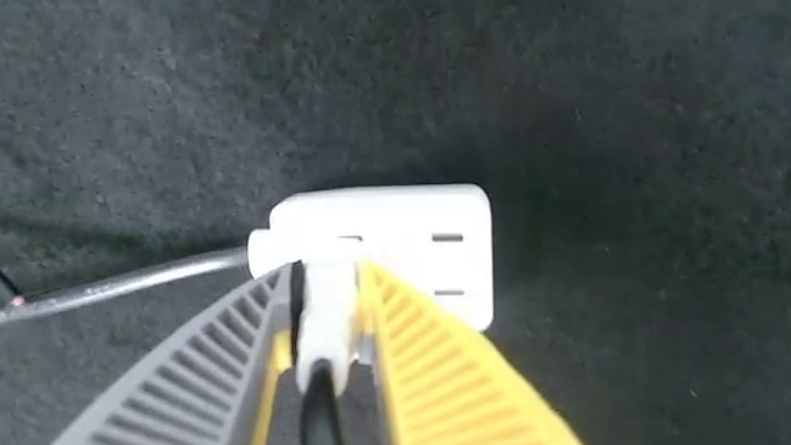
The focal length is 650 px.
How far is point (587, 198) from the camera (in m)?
0.155
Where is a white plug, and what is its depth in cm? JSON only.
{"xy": [423, 232], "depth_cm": 14.2}
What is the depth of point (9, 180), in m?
0.174
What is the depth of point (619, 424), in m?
0.164
